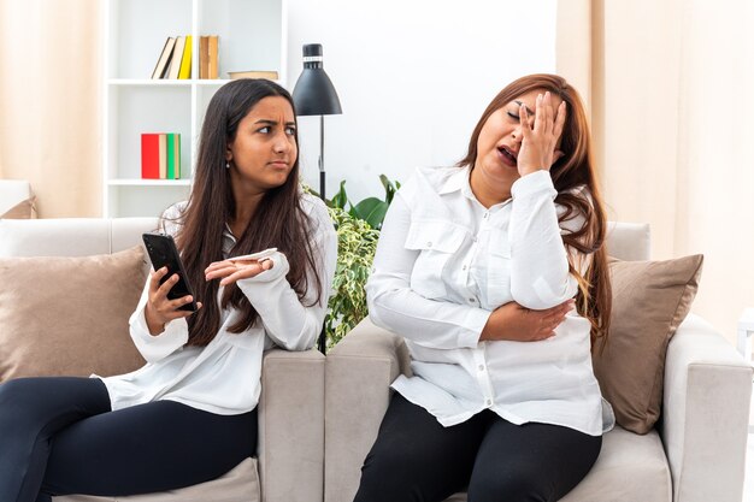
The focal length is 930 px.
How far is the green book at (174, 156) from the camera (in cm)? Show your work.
Endpoints: (173, 132), (174, 179)
Physical span ≈ 20.3 cm
Apparent span = sqrt((174 - 173)^2 + (179 - 132)^2) = 47 px
Distance from the camera = focal length * physical span / apparent span = 930 * 20.3 / 47 = 401.7 cm
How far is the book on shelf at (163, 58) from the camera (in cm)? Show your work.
Endpoints: (174, 36), (156, 79)
Physical span ≈ 19.8 cm
Apparent span = sqrt((174 - 156)^2 + (79 - 36)^2) = 47 px
Distance from the camera = focal length * physical span / apparent span = 930 * 19.8 / 47 = 391.8 cm
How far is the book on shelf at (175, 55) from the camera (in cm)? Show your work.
Endpoints: (184, 35), (171, 79)
Physical span ≈ 19.5 cm
Apparent span = sqrt((184 - 171)^2 + (79 - 35)^2) = 46 px
Distance from the camera = focal length * physical span / apparent span = 930 * 19.5 / 46 = 394.2 cm
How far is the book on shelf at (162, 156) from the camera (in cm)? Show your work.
Endpoints: (162, 133), (162, 179)
Physical span ≈ 20.0 cm
Apparent span = 179 - 133 = 46 px
Distance from the camera = focal length * physical span / apparent span = 930 * 20.0 / 46 = 404.3 cm
